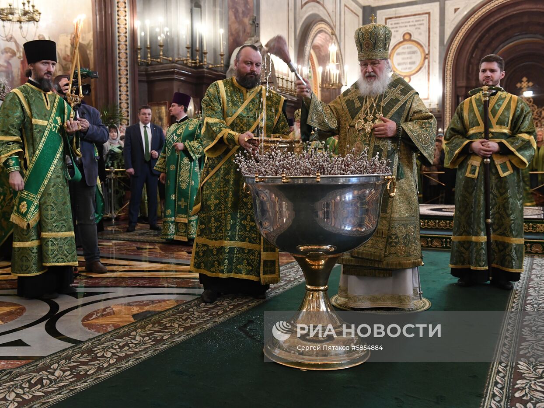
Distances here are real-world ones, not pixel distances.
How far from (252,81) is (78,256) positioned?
303cm

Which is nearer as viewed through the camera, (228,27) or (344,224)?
(344,224)

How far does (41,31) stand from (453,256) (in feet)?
24.2

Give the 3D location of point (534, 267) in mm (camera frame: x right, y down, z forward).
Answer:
(2414, 584, 5043)

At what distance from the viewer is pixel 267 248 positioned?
140 inches

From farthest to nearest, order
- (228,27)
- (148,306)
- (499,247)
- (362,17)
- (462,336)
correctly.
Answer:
(362,17)
(228,27)
(499,247)
(148,306)
(462,336)

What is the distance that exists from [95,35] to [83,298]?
22.1ft

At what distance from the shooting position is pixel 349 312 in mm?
3329

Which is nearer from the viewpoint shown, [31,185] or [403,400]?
[403,400]

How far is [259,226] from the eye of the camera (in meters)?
2.64

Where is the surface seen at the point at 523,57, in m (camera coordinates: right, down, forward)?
(13.12, -7.66, 28.54)

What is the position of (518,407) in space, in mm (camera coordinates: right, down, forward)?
(920, 759, 2043)

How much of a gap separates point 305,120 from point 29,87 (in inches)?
77.1

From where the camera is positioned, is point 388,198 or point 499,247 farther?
point 499,247

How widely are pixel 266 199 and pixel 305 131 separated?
41.1 inches

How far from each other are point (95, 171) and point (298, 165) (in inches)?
120

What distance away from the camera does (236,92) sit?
3.66m

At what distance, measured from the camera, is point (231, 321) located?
3141 mm

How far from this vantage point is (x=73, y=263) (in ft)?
12.6

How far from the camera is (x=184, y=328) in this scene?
9.90 ft

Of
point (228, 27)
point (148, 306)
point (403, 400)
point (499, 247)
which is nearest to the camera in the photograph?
point (403, 400)

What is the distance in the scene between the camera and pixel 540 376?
2.34 metres

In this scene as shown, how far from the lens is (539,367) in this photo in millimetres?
2453
